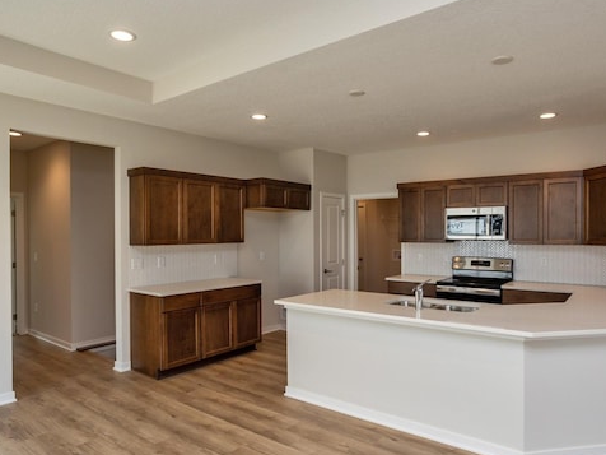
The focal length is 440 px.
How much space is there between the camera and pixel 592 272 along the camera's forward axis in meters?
4.68

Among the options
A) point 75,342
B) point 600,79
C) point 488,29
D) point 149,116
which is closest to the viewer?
point 488,29

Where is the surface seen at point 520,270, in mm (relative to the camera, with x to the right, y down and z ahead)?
(2644, 527, 5184)

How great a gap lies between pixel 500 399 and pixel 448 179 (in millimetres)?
3460

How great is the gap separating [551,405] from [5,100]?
4782 mm

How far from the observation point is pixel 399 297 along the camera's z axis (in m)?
3.85

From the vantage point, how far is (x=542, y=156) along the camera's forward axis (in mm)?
5021

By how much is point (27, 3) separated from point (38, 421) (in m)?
2.92

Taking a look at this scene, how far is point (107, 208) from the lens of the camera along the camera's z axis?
6.12m

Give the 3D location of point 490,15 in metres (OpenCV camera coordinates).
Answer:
(1.02, -1.14, 2.36)

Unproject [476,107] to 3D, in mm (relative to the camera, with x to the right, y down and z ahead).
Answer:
(1631, -1119, 4070)

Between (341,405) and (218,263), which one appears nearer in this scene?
(341,405)

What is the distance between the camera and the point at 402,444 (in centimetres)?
294

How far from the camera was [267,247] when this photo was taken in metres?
6.36

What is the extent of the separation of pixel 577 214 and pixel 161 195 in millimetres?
4404

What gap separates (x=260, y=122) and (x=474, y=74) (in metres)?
2.31

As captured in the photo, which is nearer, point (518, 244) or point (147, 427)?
point (147, 427)

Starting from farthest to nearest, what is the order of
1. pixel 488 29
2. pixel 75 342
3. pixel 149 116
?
pixel 75 342 → pixel 149 116 → pixel 488 29

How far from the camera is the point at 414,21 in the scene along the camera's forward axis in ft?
8.10

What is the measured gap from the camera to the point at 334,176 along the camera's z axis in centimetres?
656

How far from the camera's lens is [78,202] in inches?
228

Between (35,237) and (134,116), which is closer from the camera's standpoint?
(134,116)

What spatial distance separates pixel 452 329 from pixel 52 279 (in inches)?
209
